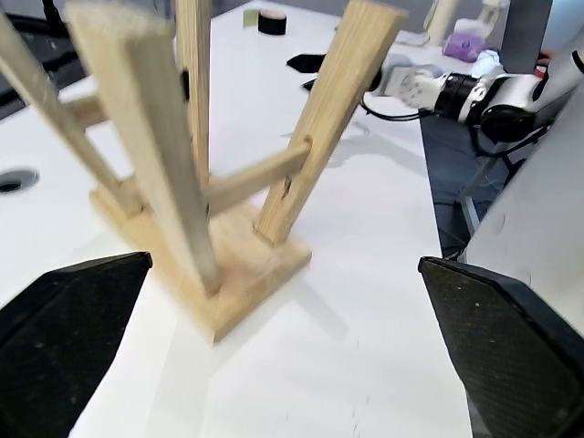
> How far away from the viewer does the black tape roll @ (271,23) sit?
I'd say 33.7 inches.
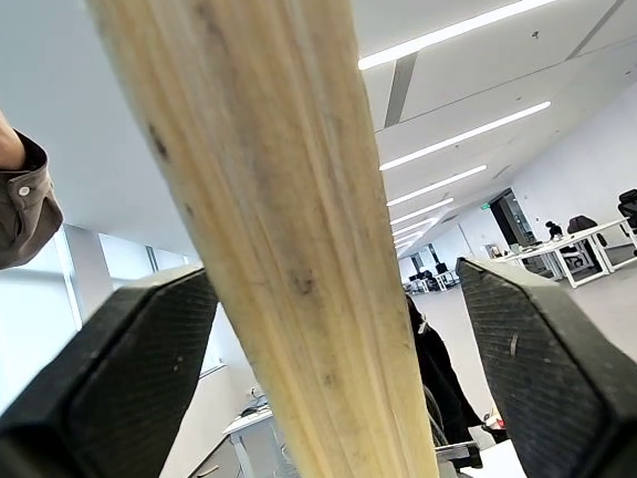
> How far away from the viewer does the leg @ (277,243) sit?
I'd say 2.8 inches.
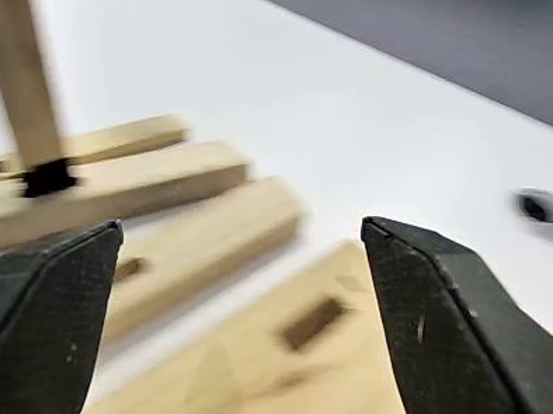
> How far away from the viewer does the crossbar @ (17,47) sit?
I'd say 6.7 inches.
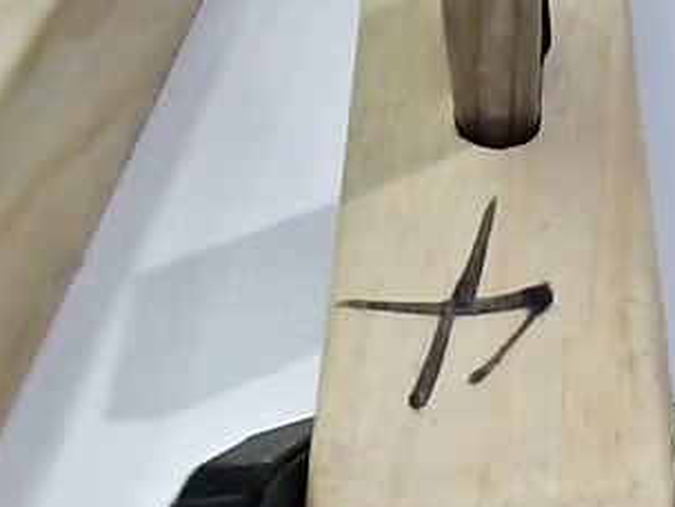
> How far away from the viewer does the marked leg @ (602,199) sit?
I'd say 3.6 inches.
